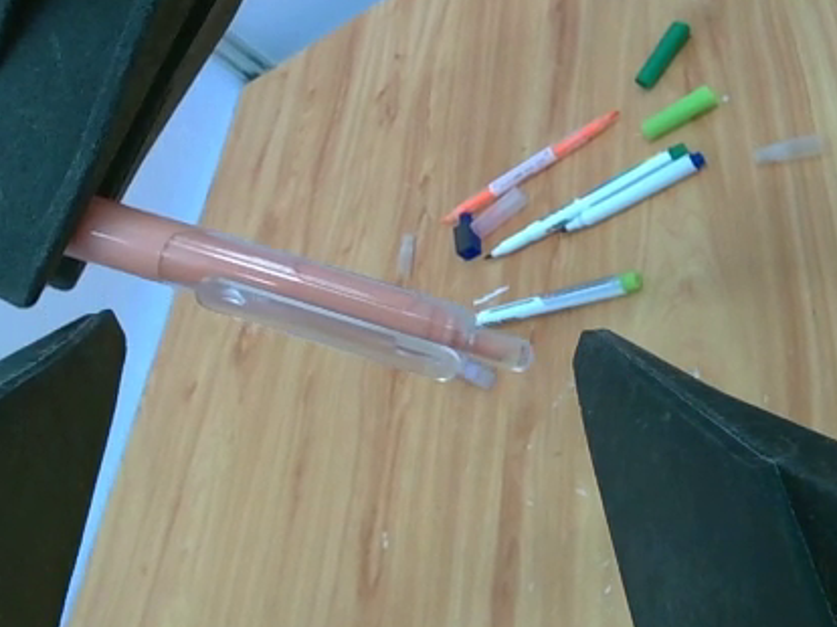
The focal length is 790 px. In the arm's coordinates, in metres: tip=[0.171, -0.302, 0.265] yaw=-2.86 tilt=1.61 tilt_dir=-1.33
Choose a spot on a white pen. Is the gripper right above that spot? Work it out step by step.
White pen: pixel (680, 170)
Going straight down, the gripper lands at: (344, 337)
Gap right in the image ≈ 0.007 m
Gap up in the image ≈ 0.226 m
Image right, in the arm's axes = (cos(yaw), sin(yaw)) = (cos(-2.86), sin(-2.86)) = (-0.961, -0.278)
Image up, in the arm's axes = (-sin(yaw), cos(yaw)) = (0.278, -0.961)
Move = gap right × image right + gap up × image up = 0.007 × (-0.961, -0.278) + 0.226 × (0.278, -0.961) = (0.056, -0.219) m
Target = tip + move = (0.171, -0.302) + (0.056, -0.219) = (0.227, -0.521) m
Distance to move = √(0.056² + (-0.219)²) = 0.226 m
Lined up (within 0.02 m)? 0.226 ≥ 0.02, so no
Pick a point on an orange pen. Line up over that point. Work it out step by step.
Orange pen: pixel (552, 152)
Going straight down, the gripper lands at: (344, 337)
Gap right in the image ≈ -0.059 m (as if seen from straight overhead; perspective puts the point's pixel right of the landing spot)
Gap up in the image ≈ 0.291 m
Image right, in the arm's axes = (cos(yaw), sin(yaw)) = (cos(-2.86), sin(-2.86)) = (-0.961, -0.278)
Image up, in the arm's axes = (-sin(yaw), cos(yaw)) = (0.278, -0.961)
Move = gap right × image right + gap up × image up = -0.059 × (-0.961, -0.278) + 0.291 × (0.278, -0.961) = (0.138, -0.263) m
Target = tip + move = (0.171, -0.302) + (0.138, -0.263) = (0.309, -0.565) m
Distance to move = √(0.138² + (-0.263)²) = 0.297 m
Lined up to begin with (within 0.02 m)? 0.297 ≥ 0.02, so no
